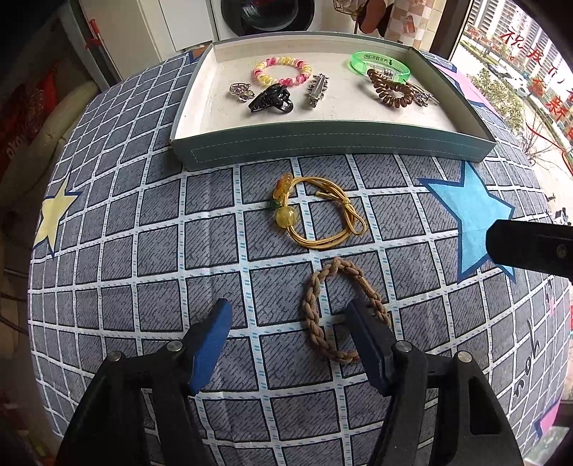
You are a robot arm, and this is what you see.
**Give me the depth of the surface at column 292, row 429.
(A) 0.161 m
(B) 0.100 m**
B

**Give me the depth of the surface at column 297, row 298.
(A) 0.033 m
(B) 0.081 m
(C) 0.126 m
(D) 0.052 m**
C

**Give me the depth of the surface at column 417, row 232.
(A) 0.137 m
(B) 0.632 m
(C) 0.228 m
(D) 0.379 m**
A

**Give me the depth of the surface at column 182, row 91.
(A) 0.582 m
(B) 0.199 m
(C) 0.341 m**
B

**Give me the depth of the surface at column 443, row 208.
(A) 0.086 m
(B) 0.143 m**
B

